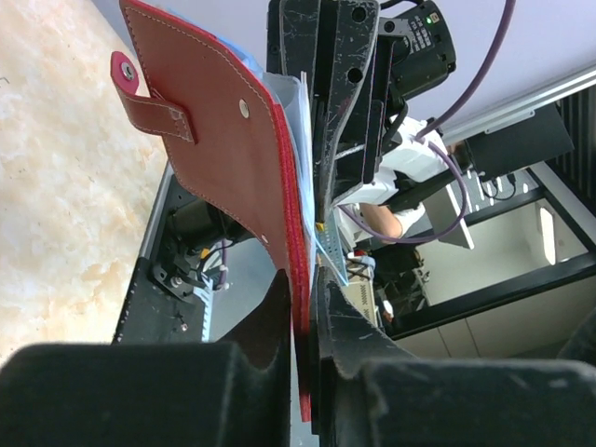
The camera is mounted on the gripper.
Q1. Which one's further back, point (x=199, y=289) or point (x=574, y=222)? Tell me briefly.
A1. Point (x=574, y=222) is the more distant one.

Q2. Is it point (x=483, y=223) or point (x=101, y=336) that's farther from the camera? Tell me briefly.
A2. Point (x=483, y=223) is further.

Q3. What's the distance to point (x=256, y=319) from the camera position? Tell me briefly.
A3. Depth: 98 millimeters.

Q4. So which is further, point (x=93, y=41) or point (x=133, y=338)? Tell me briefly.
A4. Point (x=93, y=41), by depth.

